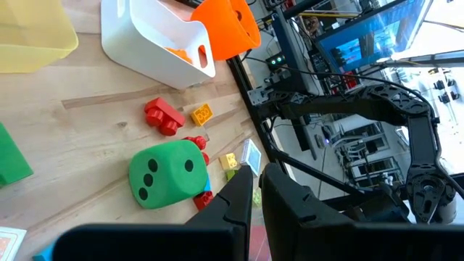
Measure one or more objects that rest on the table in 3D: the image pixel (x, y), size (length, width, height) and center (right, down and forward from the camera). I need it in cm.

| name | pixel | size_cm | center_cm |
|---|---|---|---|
| green block | [161, 175] | [7.5, 7.1, 7.8] | [-9.3, 6.3, 33.0] |
| red toy brick | [159, 114] | [6.4, 3.4, 3.1] | [-11.8, -1.8, 39.4] |

